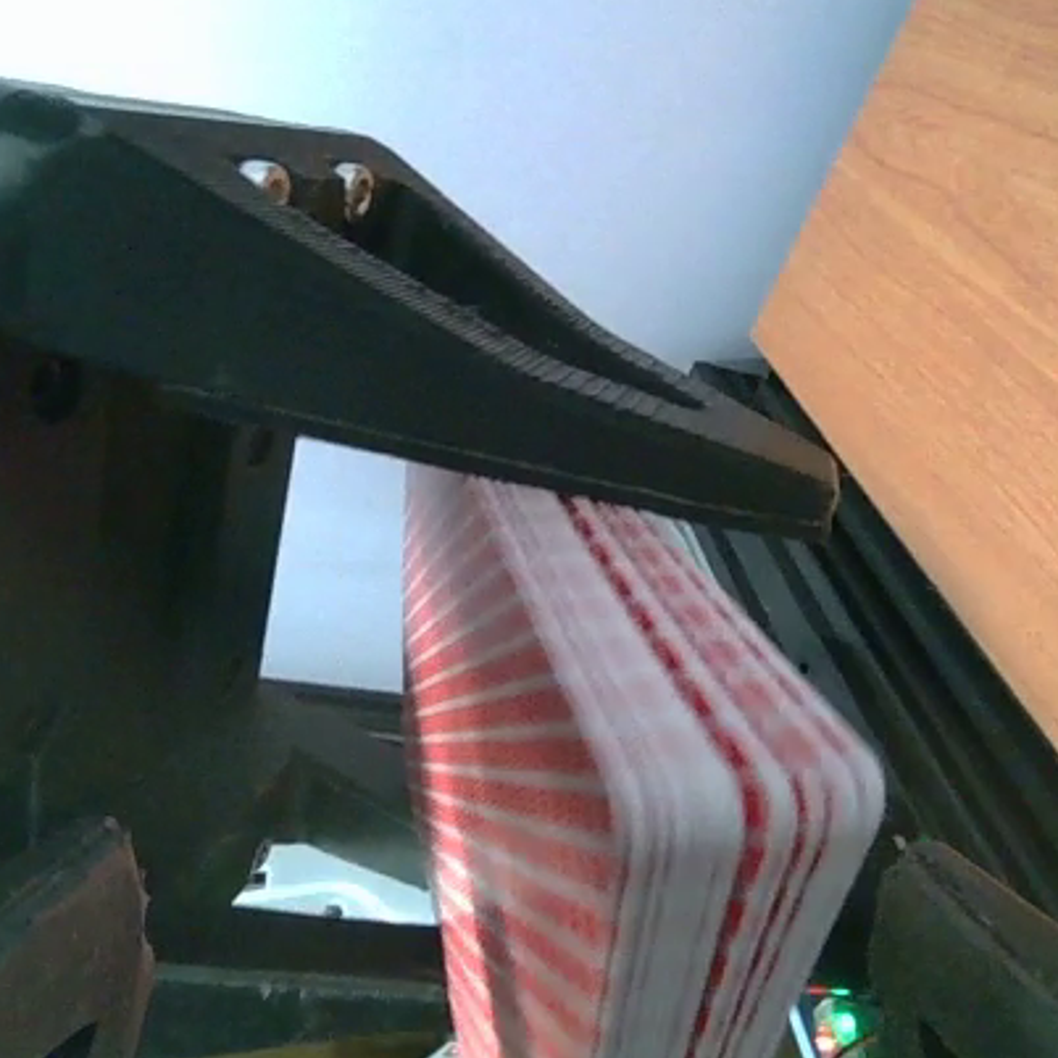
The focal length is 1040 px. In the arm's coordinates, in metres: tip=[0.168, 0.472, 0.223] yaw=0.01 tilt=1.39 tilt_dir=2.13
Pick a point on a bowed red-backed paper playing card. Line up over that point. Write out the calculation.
Bowed red-backed paper playing card: pixel (648, 804)
Where the gripper would land: (517, 890)
Error right in the picture ≈ 0.040 m
Error up in the picture ≈ -0.004 m
Picture right, in the arm's axes = (cos(yaw), sin(yaw)) = (cos(0.01), sin(0.01)) = (1.000, 0.010)
Picture up, in the arm's axes = (-sin(yaw), cos(yaw)) = (-0.010, 1.000)
Move = error right × picture right + error up × picture up = 0.040 × (1.000, 0.010) + (-0.004) × (-0.010, 1.000) = (0.040, -0.004) m
Goal = tip + move = (0.168, 0.472) + (0.040, -0.004) = (0.208, 0.468) m
Distance to move = √(0.040² + (-0.004)²) = 0.040 m
Already lined up (within 0.02 m)? 0.040 ≥ 0.02, so no
